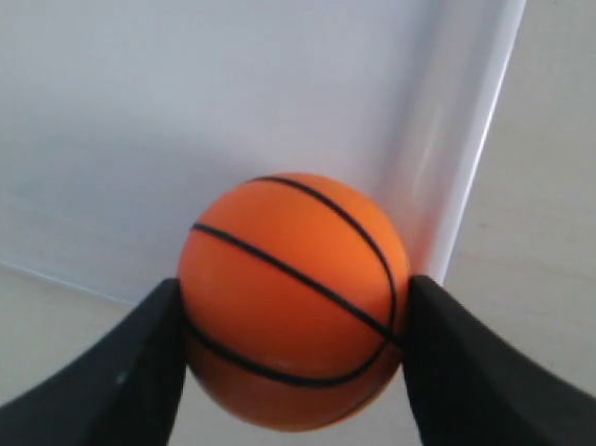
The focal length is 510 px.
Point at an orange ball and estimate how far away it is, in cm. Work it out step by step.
Position in the image: (293, 265)
Edge pixels: (282, 175), (311, 428)
Apparent span = √((311 - 282)² + (428 - 175)²) = 255 px
Actual span ≈ 5.2 cm
Distance = focal length · actual span / apparent span = 510 · 5.2 / 255 = 10.4 cm
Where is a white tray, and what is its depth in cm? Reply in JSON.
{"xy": [137, 80], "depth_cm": 16.7}
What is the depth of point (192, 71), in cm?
16.2
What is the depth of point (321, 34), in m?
0.152
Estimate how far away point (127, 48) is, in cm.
16.7
